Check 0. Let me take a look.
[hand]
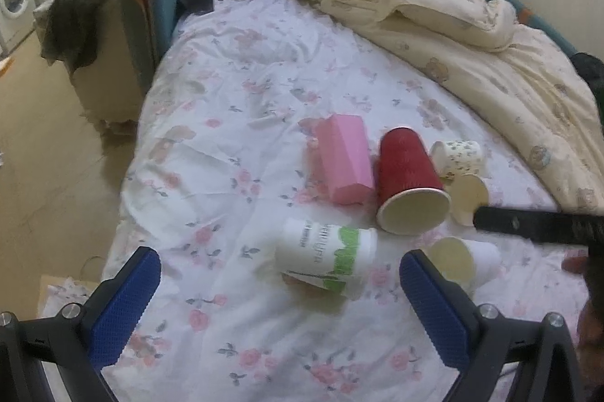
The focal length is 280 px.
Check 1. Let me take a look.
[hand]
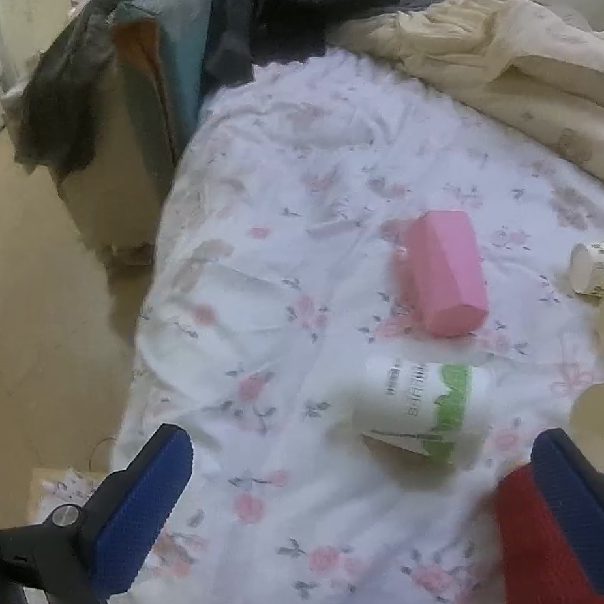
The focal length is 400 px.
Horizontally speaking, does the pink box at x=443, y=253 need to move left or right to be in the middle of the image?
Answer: left
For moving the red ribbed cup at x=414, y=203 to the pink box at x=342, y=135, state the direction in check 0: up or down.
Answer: up
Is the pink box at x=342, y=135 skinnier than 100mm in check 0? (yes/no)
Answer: yes
